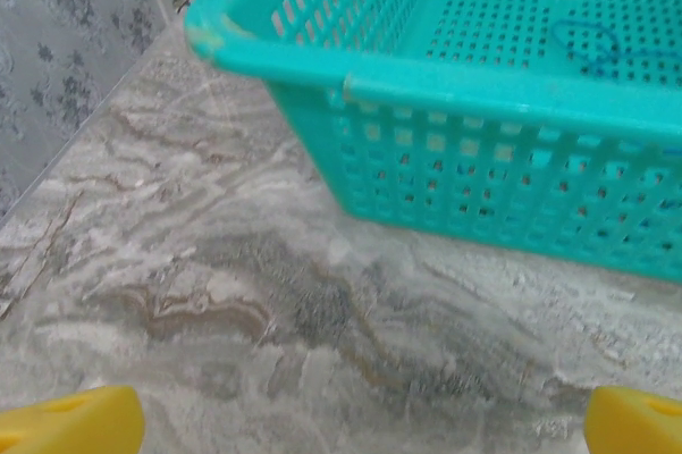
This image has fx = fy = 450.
### TCP to the teal basket at 464,90, side/vertical/depth components? Roughly is fine.
Right: 2 centimeters; up: 6 centimeters; forward: 4 centimeters.

